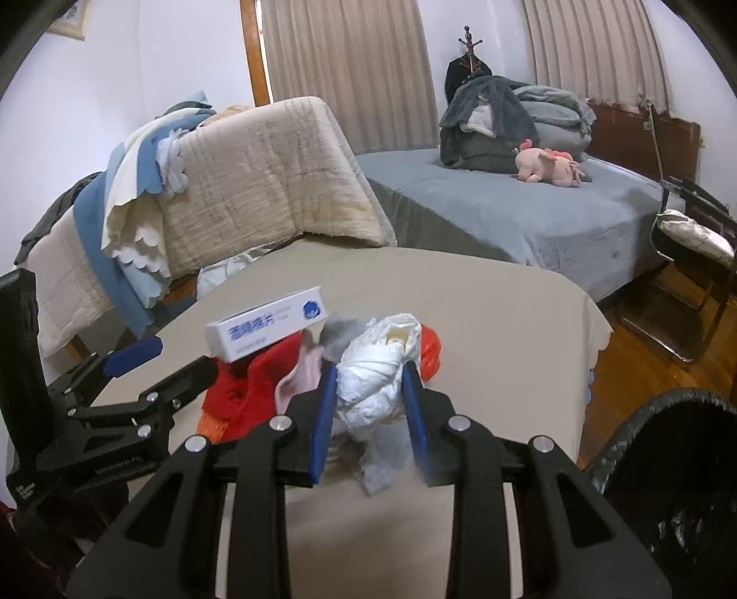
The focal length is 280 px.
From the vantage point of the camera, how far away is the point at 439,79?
6.733ft

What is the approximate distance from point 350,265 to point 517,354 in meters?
0.290

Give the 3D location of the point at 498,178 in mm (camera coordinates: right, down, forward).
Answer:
(534, -516, 1008)

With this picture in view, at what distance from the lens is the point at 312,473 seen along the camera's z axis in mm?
65

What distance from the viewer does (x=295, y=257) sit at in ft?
1.672

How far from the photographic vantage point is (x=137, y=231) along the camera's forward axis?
347mm

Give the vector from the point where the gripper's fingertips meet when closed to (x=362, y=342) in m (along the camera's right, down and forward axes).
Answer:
(-0.005, -0.016, 0.013)

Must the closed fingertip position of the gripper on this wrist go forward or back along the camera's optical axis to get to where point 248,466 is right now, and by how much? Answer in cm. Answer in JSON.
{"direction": "back", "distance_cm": 7.0}

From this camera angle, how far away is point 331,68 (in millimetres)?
1741

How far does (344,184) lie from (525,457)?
47.2cm

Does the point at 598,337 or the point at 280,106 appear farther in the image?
the point at 280,106

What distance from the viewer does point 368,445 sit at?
18.1 centimetres

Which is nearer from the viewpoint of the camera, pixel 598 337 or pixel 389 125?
pixel 598 337

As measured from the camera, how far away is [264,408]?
19.8 centimetres

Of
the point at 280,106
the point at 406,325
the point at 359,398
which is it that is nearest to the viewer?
the point at 359,398

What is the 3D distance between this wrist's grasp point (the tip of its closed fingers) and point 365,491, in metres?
0.116

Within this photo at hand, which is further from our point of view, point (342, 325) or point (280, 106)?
point (280, 106)

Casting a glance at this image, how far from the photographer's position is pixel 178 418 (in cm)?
24.4

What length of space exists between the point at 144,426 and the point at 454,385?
238 mm

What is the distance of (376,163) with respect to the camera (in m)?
1.582

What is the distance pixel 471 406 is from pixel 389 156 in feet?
6.027

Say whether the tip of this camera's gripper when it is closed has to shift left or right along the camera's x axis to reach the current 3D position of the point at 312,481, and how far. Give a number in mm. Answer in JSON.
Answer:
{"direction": "left", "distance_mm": 17}

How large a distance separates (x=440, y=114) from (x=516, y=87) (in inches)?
58.17

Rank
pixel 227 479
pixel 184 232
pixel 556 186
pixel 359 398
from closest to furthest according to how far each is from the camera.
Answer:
1. pixel 227 479
2. pixel 359 398
3. pixel 184 232
4. pixel 556 186

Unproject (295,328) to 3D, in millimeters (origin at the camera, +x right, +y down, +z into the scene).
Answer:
(-63, 22, 231)

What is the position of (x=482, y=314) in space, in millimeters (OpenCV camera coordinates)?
(131, 15, 313)

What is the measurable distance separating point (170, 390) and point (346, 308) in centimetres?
26.3
